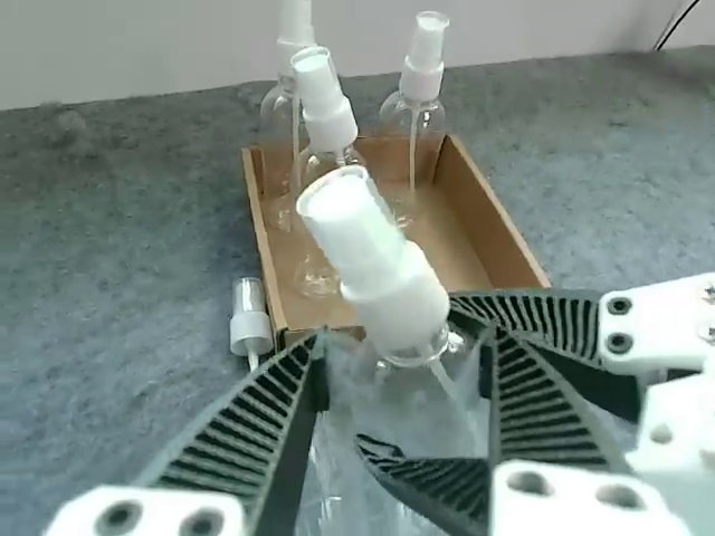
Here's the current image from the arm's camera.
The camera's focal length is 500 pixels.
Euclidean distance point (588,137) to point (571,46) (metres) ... 0.172
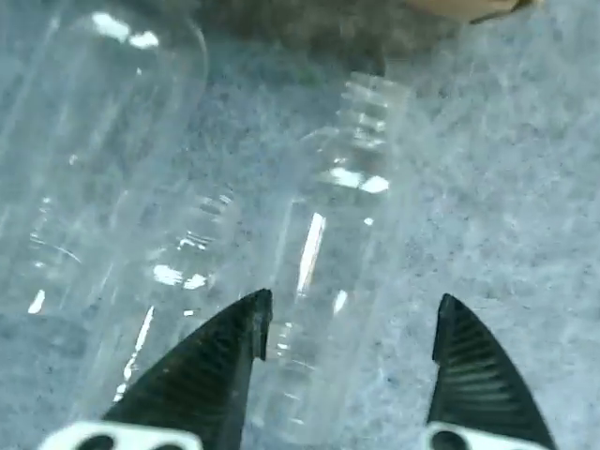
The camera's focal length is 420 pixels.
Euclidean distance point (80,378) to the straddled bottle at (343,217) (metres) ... 0.125
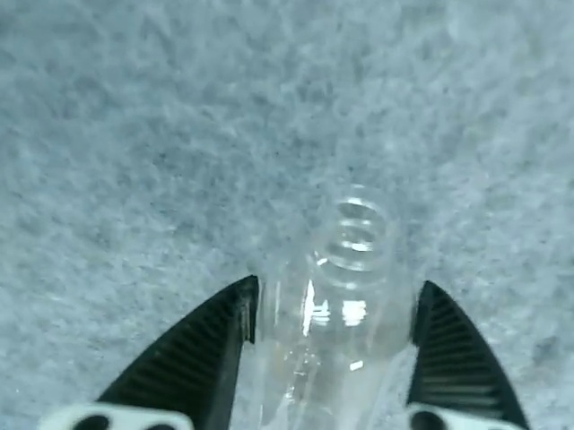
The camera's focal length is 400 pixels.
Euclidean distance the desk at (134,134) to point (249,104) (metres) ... 0.034
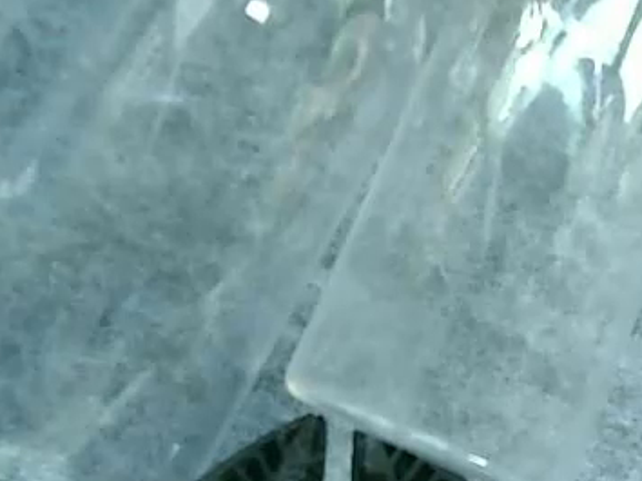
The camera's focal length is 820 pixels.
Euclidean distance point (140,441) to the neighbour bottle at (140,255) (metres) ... 0.029
